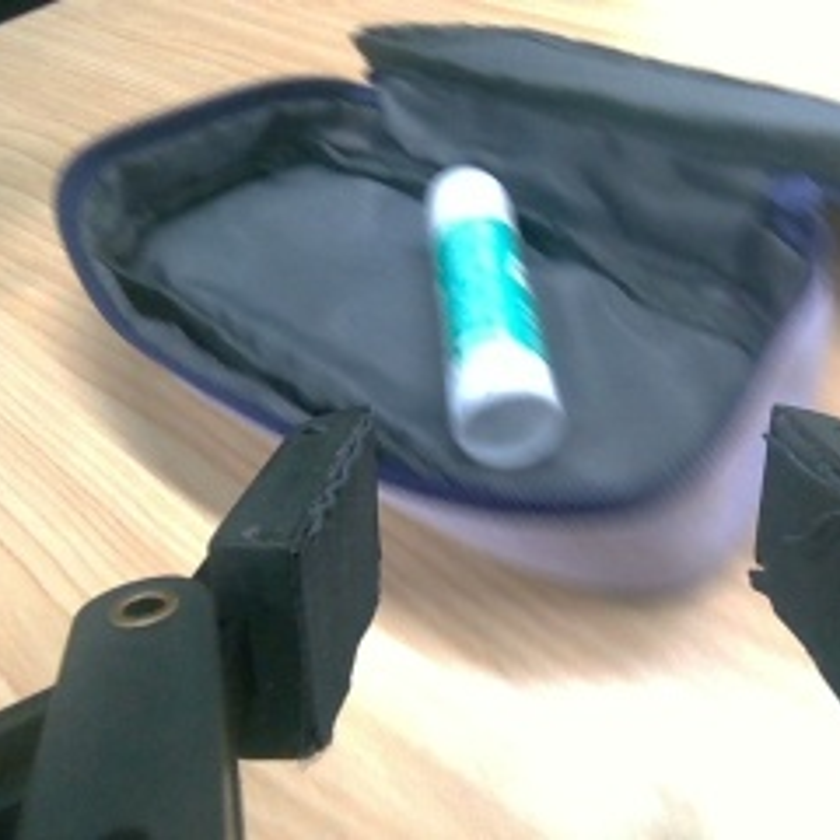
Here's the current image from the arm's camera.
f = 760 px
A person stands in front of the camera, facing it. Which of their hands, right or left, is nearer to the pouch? Right.
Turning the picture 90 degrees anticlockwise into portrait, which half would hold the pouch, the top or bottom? Bottom.
